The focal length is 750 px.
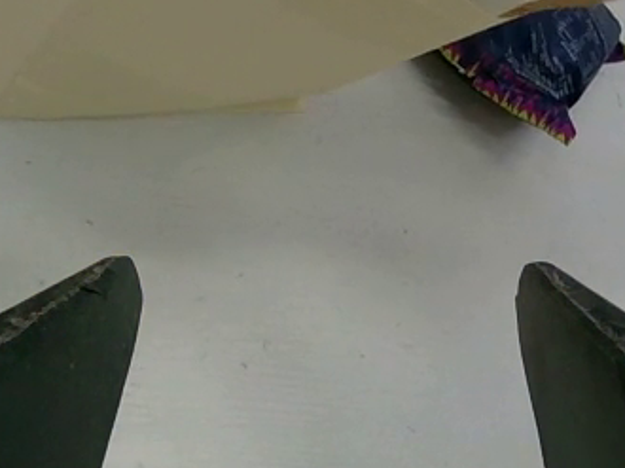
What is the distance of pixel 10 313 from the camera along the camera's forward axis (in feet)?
0.374

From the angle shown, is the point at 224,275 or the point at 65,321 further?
the point at 224,275

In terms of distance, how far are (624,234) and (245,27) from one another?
45.5 centimetres

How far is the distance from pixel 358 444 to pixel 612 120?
1.362ft

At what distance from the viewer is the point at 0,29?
0.382m

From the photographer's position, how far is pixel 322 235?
50.1cm

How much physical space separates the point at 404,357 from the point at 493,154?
198 mm

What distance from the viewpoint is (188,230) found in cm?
45.9

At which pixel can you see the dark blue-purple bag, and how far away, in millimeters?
[538, 55], 581 millimeters

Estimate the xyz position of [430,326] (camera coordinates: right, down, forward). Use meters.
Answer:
(0.083, 0.064, 0.517)

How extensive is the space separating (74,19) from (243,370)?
22.1cm

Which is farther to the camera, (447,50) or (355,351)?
(447,50)

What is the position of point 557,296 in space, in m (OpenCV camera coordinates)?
(0.040, 0.010, 0.119)

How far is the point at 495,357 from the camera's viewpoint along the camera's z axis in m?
0.534

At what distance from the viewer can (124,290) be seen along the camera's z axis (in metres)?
0.145

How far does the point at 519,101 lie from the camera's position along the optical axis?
21.80 inches

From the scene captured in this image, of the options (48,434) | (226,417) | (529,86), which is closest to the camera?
(48,434)

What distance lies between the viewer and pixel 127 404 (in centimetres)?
41.1
